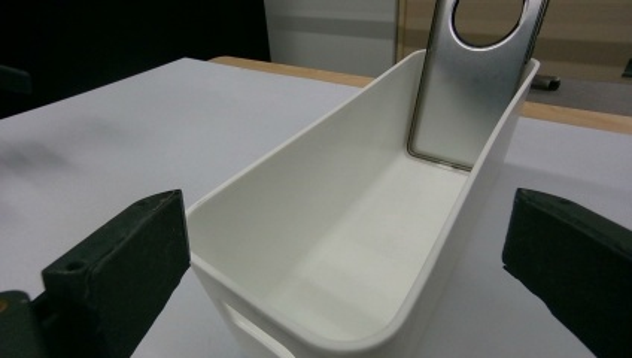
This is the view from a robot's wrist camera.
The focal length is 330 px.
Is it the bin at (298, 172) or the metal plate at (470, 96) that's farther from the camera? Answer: the metal plate
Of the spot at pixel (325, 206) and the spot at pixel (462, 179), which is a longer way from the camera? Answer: the spot at pixel (462, 179)
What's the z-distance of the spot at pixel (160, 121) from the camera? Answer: 17.8 in
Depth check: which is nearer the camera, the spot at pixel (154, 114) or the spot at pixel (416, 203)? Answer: the spot at pixel (416, 203)
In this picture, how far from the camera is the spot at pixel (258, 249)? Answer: 7.2 in
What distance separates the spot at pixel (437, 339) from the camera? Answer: 7.0 in
